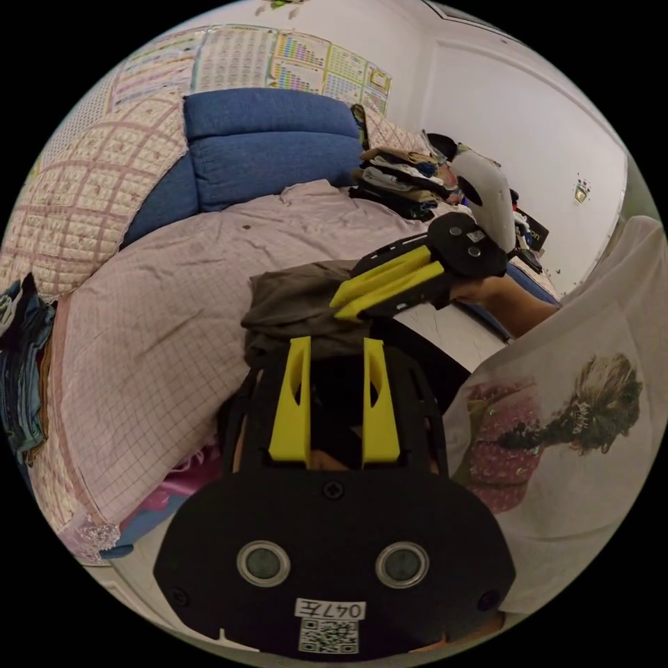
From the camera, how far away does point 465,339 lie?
6.554 feet

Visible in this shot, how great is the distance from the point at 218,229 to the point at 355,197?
46.88 inches

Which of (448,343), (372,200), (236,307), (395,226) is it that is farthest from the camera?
(448,343)

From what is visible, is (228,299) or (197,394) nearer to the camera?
(197,394)

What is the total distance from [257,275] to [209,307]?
0.632 ft

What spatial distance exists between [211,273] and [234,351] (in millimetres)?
371

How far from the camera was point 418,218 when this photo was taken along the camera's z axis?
4.339 ft

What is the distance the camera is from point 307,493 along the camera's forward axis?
4.6 centimetres

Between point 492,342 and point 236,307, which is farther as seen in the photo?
point 492,342

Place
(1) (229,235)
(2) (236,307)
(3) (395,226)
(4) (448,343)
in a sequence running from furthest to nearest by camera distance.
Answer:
(4) (448,343) > (3) (395,226) > (1) (229,235) > (2) (236,307)

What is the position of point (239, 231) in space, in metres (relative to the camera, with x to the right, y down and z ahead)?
(-0.511, -0.557, 0.841)

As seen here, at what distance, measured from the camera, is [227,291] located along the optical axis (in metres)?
0.57

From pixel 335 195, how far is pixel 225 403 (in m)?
1.67

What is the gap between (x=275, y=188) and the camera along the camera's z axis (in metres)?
1.19

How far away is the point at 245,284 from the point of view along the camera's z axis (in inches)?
23.45

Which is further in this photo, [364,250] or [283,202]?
[283,202]

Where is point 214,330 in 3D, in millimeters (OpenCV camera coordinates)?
(-343, -25, 480)

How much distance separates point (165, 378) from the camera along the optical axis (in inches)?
14.78

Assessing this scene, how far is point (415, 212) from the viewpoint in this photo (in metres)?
1.27

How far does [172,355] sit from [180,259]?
1.698 feet

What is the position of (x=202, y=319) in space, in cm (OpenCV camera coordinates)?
(-39.8, -5.9, 49.3)

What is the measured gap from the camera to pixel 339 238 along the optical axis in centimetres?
89.8

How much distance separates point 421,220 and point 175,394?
1835 millimetres
